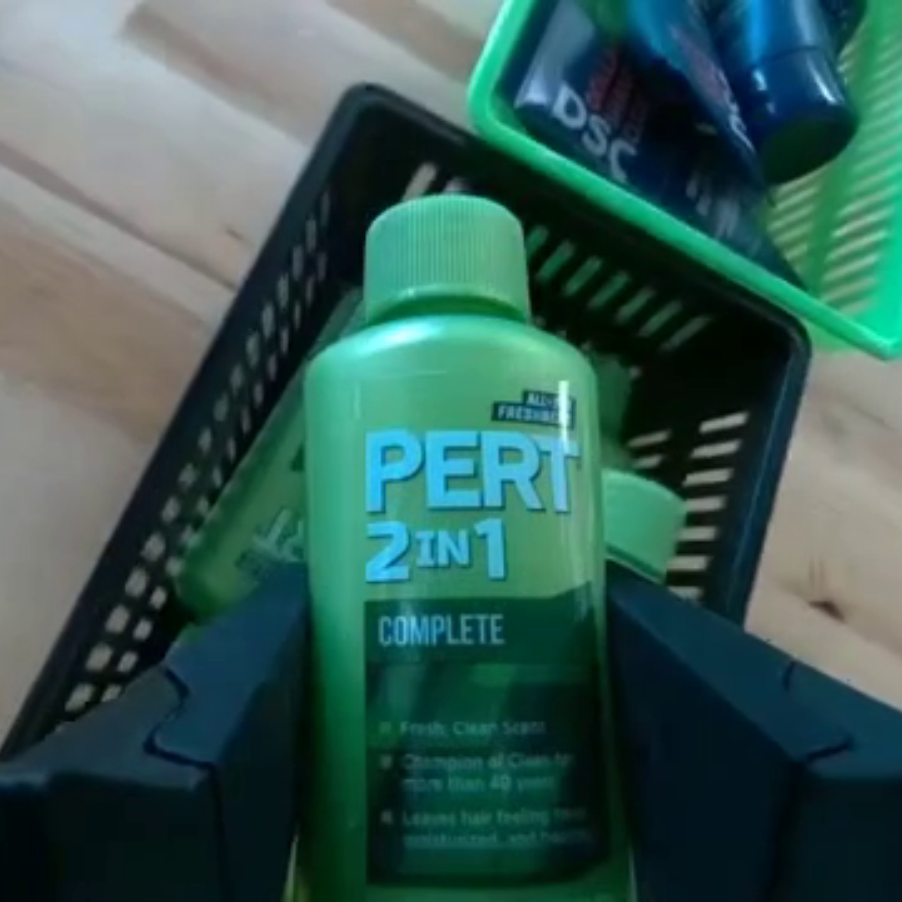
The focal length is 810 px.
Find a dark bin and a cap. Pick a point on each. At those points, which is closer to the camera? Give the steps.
Dark bin: pixel (191, 477), depth ≈ 14.2 cm
Cap: pixel (447, 251), depth ≈ 9.9 cm
Depths: 9.9 < 14.2
Closer to the camera: cap
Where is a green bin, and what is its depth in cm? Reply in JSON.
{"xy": [868, 226], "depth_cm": 20.2}
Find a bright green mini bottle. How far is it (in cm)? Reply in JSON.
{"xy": [447, 502], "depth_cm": 8.4}
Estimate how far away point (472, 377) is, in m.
0.088
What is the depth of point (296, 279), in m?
0.156
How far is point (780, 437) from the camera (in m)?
0.167
